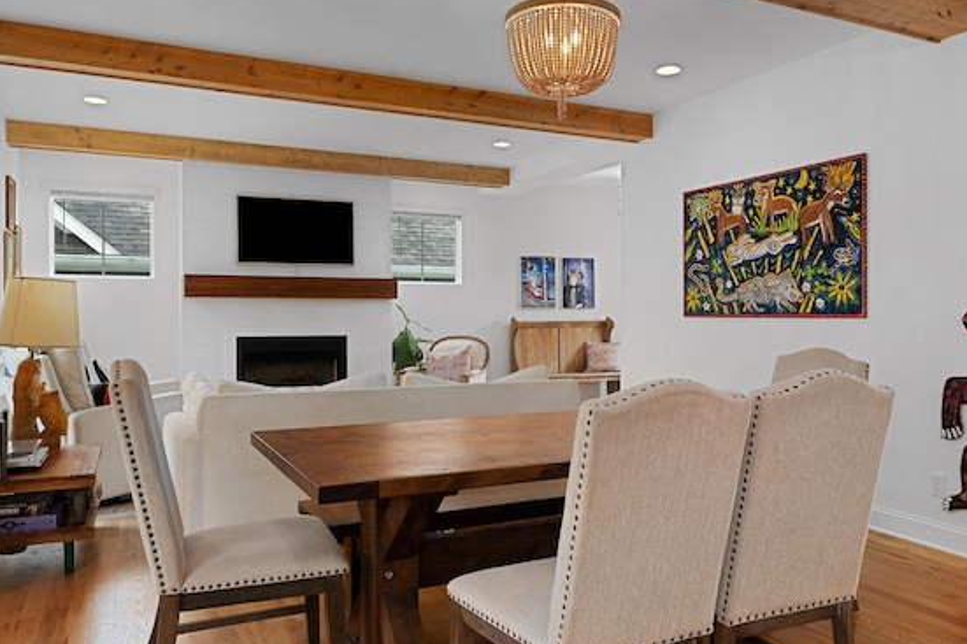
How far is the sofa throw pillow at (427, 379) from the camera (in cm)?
378.3
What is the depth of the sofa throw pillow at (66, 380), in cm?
448.4
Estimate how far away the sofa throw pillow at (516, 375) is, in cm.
407.8
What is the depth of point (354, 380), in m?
3.646
